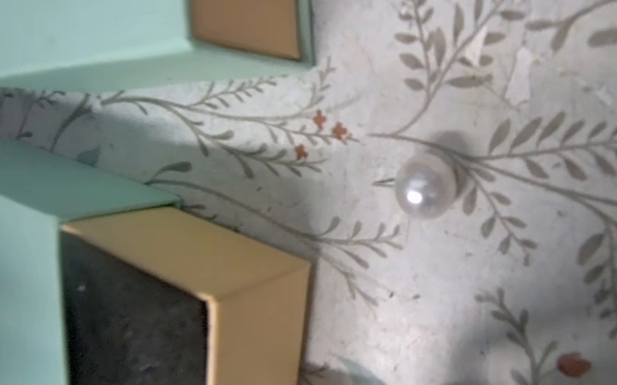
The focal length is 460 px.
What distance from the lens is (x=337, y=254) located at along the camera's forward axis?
4.81 inches

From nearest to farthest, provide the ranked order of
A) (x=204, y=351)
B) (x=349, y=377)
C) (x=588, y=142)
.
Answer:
(x=588, y=142)
(x=204, y=351)
(x=349, y=377)

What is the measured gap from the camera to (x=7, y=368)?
0.508 ft

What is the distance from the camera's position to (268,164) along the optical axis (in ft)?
0.438

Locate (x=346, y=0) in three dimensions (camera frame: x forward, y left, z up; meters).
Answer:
(0.113, -0.010, 0.042)

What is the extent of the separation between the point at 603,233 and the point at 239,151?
0.098 meters

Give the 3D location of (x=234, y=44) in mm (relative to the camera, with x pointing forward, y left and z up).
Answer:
(101, 13, 27)

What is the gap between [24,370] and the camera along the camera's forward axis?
0.149 m

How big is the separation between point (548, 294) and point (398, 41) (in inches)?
2.45

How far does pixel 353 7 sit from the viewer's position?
11.2 centimetres

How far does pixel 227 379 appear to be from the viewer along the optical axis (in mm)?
107

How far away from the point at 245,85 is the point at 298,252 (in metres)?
0.045

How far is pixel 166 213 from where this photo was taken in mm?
149

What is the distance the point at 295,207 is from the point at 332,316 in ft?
0.096

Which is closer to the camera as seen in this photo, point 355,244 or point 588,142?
point 588,142

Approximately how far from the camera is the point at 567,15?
0.082 m

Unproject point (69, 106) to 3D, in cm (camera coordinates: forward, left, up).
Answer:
(18.8, 7.9, 2.7)

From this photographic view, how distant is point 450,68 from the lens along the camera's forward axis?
98 mm

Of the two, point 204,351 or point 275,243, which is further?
point 275,243

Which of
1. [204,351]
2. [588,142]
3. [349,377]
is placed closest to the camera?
[588,142]

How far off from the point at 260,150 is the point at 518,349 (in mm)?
83

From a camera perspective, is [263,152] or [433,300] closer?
[433,300]

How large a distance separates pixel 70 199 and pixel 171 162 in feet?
0.090
